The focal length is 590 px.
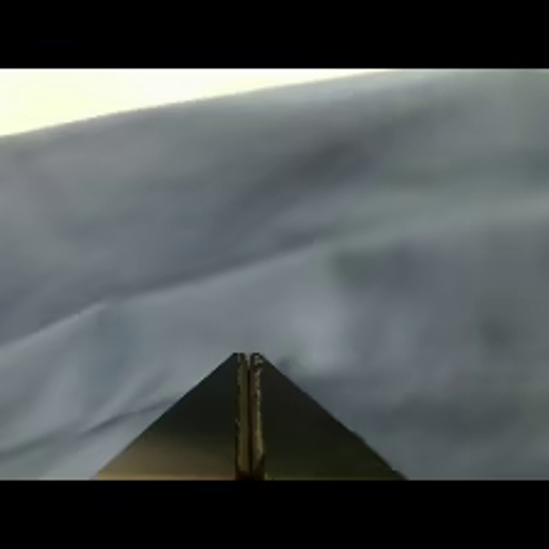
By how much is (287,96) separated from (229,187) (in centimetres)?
5.1

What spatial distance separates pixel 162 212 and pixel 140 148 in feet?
0.086

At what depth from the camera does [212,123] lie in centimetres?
24.5

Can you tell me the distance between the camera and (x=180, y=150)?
23.8 centimetres

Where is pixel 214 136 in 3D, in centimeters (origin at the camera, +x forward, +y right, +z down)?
(24.5, -1.7, -6.2)

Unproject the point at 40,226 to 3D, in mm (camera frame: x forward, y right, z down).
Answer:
(212, -78, -21)

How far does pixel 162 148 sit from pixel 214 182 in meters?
0.026

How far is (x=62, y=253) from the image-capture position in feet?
0.711

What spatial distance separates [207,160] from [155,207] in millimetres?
30

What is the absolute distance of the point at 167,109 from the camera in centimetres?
23.5

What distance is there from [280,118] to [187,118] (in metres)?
0.044

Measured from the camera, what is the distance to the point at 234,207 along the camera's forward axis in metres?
0.252

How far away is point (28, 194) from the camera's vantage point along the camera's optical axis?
211mm

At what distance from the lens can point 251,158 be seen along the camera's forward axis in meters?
0.254

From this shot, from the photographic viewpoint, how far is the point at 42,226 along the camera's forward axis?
21.3cm

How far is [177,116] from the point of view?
23.8 centimetres

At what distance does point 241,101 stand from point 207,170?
0.034 metres

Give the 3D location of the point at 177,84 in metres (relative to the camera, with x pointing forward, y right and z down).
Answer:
(0.238, -0.032, -0.081)
